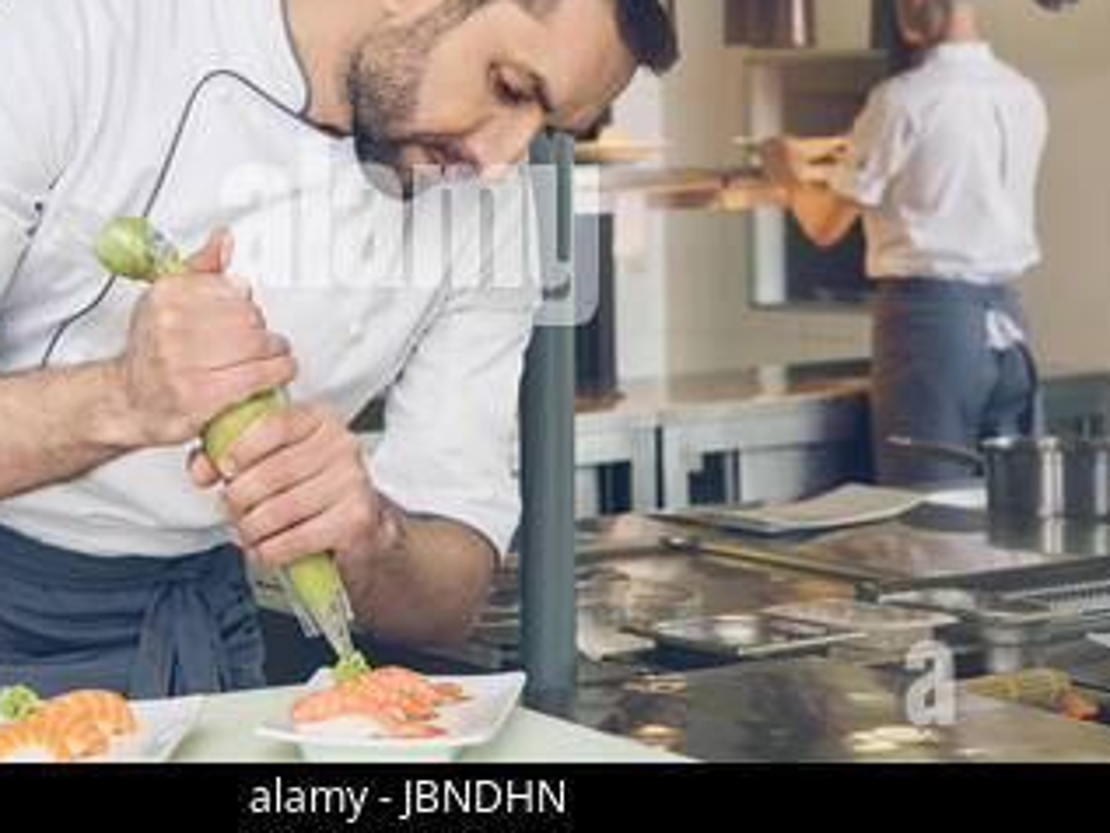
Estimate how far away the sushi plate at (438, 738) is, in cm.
113.9
